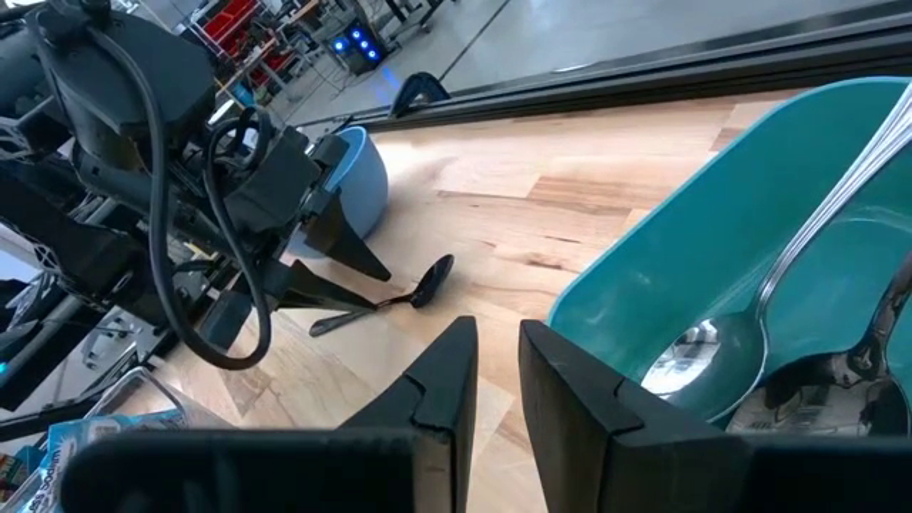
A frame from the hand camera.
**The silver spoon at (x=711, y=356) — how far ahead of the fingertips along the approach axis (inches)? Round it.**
About 2 in.

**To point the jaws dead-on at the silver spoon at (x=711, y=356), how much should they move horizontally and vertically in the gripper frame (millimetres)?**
Right by 84 mm, down by 38 mm.

